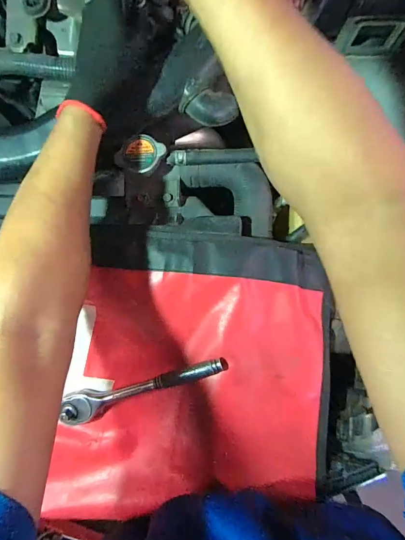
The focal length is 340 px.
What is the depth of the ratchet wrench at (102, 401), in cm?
37.2
